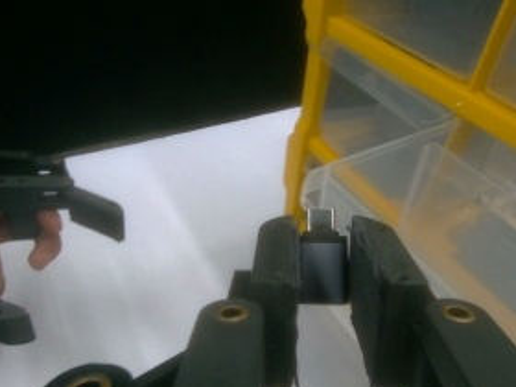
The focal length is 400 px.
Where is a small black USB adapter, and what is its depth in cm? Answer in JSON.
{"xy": [323, 264], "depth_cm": 9.1}
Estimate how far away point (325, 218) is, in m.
0.097
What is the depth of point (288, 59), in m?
0.571
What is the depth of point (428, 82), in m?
0.219
